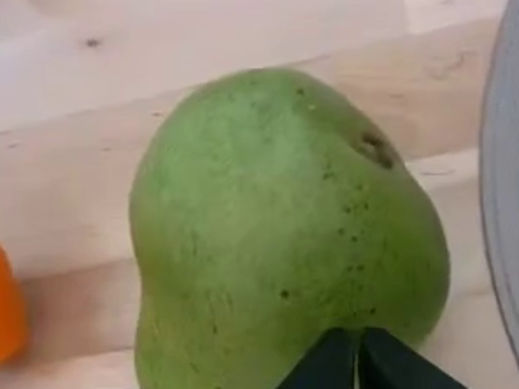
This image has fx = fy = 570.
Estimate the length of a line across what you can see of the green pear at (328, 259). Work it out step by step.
Real size ≈ 7.6 cm
Endpoints: (130, 232), (449, 276)
Size in the image = √((449 - 130)² + (276 - 232)²) = 322 px
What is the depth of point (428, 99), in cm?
19.7
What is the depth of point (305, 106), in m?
0.126
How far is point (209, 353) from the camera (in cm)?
13.0
